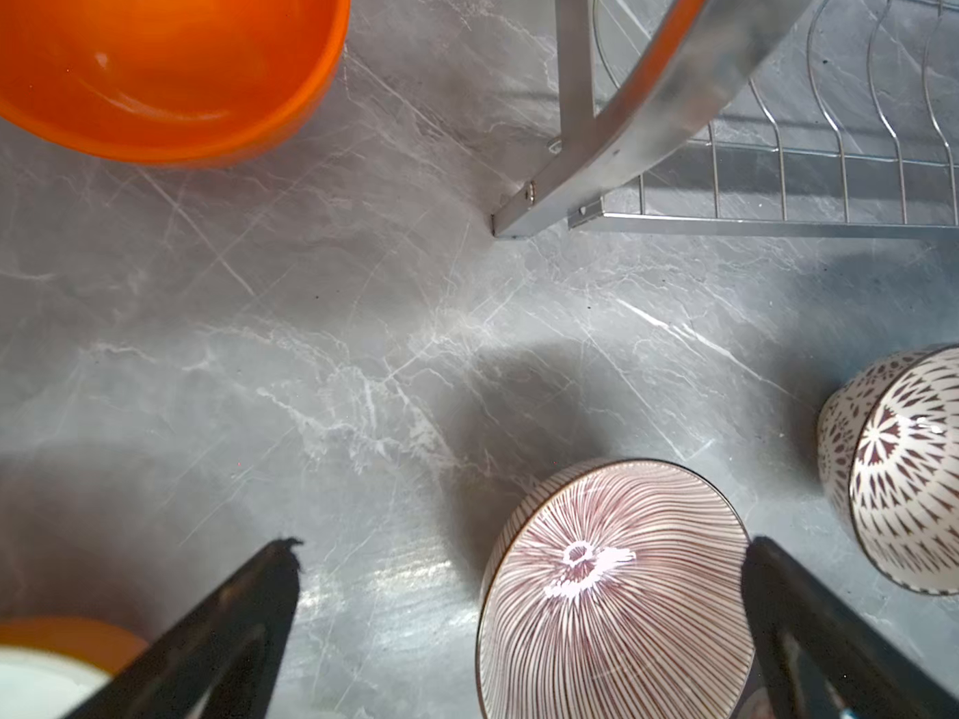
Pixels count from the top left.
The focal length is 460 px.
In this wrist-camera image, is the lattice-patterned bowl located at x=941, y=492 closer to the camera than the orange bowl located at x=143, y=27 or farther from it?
farther

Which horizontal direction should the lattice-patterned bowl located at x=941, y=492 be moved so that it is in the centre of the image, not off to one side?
left

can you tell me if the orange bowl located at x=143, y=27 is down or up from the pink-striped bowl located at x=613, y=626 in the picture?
up

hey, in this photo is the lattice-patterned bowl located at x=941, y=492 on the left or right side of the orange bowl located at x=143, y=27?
right

